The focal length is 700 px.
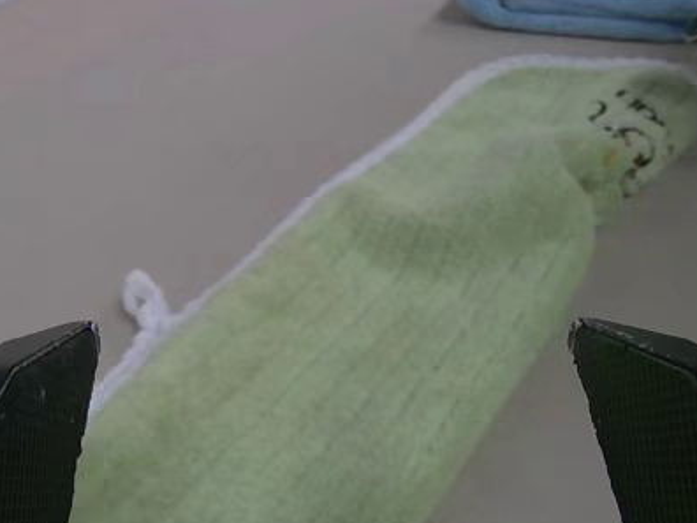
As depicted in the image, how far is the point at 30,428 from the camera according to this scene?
0.240 feet

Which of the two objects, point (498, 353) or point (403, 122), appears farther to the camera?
point (403, 122)

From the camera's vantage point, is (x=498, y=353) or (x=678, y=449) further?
(x=498, y=353)

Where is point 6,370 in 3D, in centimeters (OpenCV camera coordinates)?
(-3.7, 1.2, 7.1)

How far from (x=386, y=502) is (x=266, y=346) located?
68 millimetres

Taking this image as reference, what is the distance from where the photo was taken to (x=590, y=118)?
29.5 centimetres

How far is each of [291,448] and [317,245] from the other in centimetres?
9.1

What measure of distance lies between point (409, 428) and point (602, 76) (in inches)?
8.14

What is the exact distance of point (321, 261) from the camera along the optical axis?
0.258m

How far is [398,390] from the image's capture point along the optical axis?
0.211 m

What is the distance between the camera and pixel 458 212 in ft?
0.866

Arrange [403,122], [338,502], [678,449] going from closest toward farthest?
[678,449] < [338,502] < [403,122]

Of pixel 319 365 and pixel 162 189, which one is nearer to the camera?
pixel 319 365

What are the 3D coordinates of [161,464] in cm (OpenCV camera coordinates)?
(-5.3, 5.7, 18.9)

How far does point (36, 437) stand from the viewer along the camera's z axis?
0.074 m

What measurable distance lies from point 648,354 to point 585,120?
22.7 cm

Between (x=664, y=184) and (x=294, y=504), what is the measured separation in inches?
7.94

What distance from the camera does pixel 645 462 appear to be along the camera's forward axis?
0.287 feet

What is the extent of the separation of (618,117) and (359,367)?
0.158 m

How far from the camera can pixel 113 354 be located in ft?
0.764

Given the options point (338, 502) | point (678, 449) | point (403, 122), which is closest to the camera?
point (678, 449)

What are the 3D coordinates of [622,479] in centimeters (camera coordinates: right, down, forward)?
(3.5, 2.9, 9.3)

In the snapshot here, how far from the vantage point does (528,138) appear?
0.289 m
